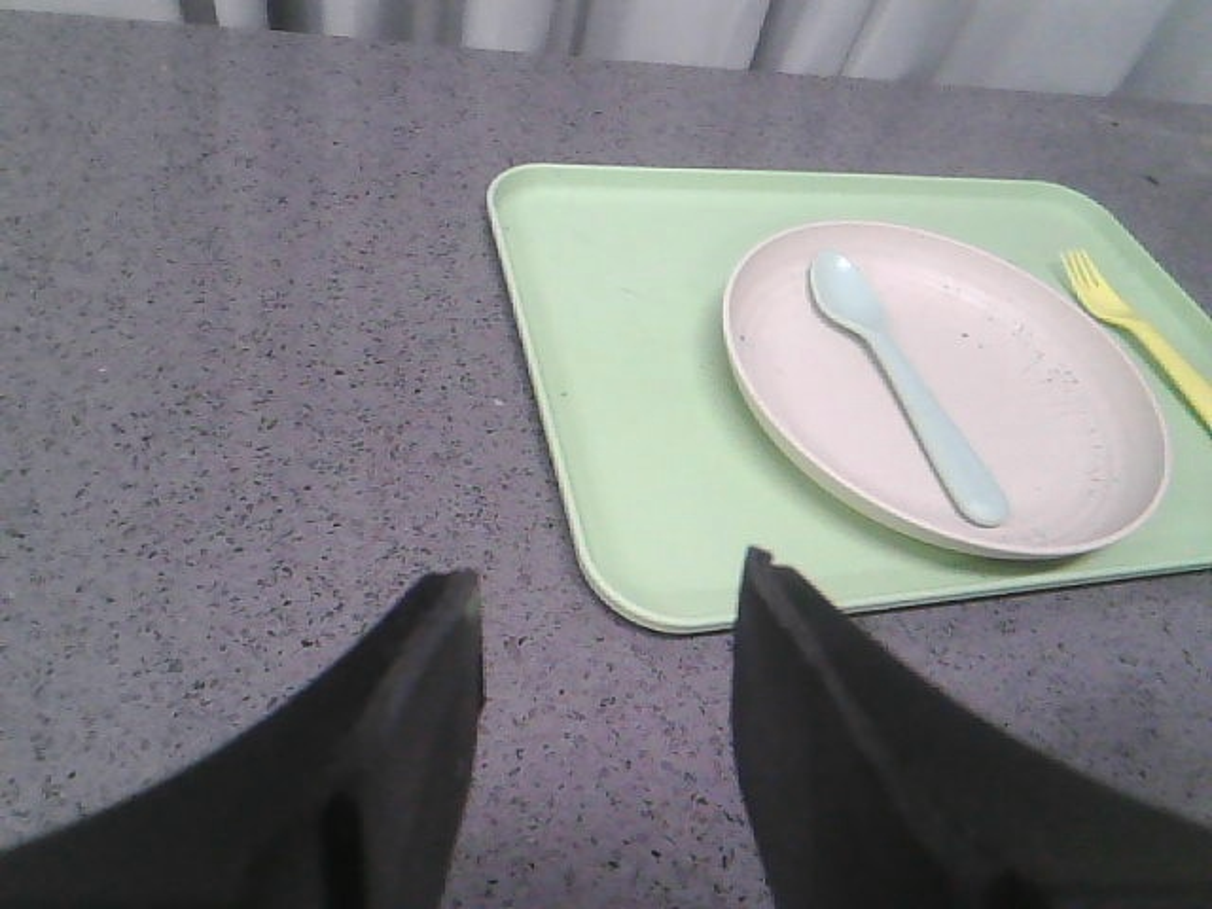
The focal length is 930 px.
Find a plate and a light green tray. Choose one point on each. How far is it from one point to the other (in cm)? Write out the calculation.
Plate: pixel (1046, 396), depth: about 44.4 cm
Light green tray: pixel (620, 256), depth: about 45.6 cm
Difference in the image plane: about 21.4 cm
Depth difference = 45.6 - 44.4 = 1.2 cm
Distance = sqrt(difference in the image plane^2 + depth difference^2) = sqrt(21.4^2 + 1.2^2) = 21.4 cm
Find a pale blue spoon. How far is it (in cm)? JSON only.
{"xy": [843, 294], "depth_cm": 45.3}
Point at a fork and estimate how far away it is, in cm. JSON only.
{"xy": [1091, 288], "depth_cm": 51.7}
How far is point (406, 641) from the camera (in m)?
0.096
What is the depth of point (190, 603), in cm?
29.3
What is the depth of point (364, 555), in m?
0.317
